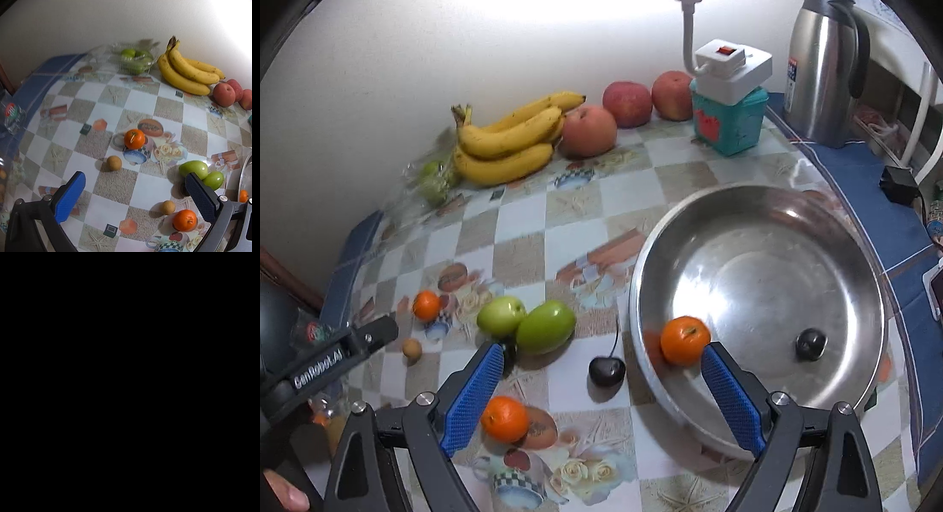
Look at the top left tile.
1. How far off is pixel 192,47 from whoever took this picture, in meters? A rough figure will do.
Estimated at 0.30 meters.
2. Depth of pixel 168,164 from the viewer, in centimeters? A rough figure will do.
Maybe 20 centimeters.
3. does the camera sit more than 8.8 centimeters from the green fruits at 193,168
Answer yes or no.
yes
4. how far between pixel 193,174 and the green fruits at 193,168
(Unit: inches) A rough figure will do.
Looks like 4 inches.
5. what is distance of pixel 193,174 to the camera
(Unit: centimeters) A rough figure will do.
The camera is 9 centimeters from pixel 193,174.
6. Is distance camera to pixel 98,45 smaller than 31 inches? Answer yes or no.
yes
